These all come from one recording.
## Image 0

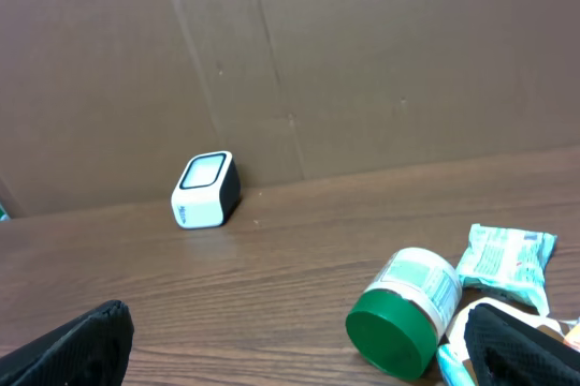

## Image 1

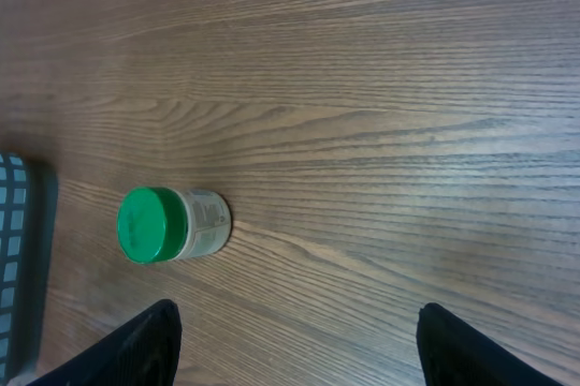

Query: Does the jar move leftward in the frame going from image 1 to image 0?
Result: No
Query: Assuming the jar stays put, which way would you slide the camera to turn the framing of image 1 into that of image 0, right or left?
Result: Left
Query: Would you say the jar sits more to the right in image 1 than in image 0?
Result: No
